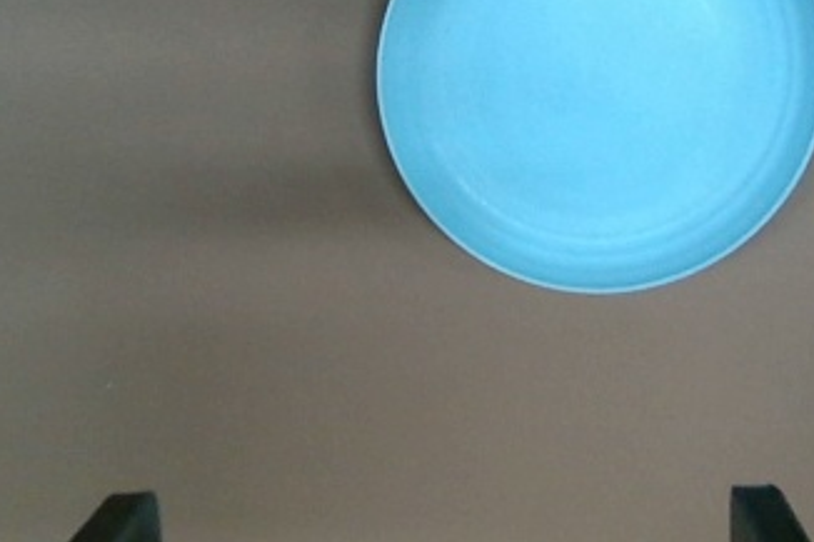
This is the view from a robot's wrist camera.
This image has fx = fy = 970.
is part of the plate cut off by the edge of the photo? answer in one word yes
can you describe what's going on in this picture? a round, light blue plate sits on a plain brownish-grey surface, partly cut off at the top right. two dark gripper fingertips poke in at the bottom corners. the rest of the surface looks empty.
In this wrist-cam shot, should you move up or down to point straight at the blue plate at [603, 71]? up
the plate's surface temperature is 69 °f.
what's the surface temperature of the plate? it's 69 °f
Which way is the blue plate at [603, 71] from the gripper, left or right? right
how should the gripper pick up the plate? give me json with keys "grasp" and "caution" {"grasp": "pinch the rim with one finger on each side of the edge", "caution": "keep it level and grip gently so it doesn't slip or tip"}
